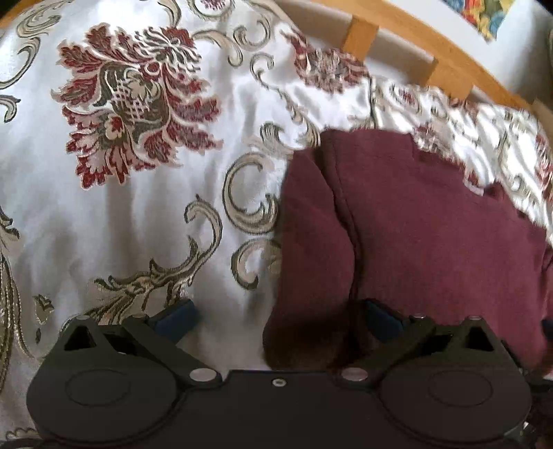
Guess how far the spot at (157, 156) is from the lens.
a: 6.5in b: 12.2in
a
How much is the distance from the spot at (336, 39) to the spot at (410, 40)?
a: 2.4in b: 5.4in c: 3.6in d: 1.6in
b
What's the camera depth reading for the spot at (336, 39)?
a: 49.4in b: 13.6in c: 32.1in d: 20.9in
b
What is the Euclidean distance between the spot at (252, 158) and the spot at (157, 156)?
a: 1.6in b: 5.6in c: 3.0in d: 10.3in
c
